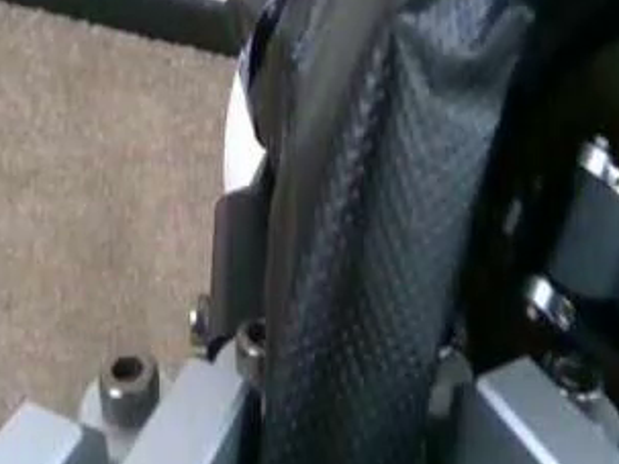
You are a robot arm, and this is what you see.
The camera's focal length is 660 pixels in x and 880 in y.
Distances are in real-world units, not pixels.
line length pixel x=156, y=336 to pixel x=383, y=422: 48.8 cm
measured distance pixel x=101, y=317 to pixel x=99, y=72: 18.4 cm
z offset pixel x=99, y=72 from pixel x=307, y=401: 52.3 cm
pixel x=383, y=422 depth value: 7.9 cm
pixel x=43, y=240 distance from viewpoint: 52.4 cm
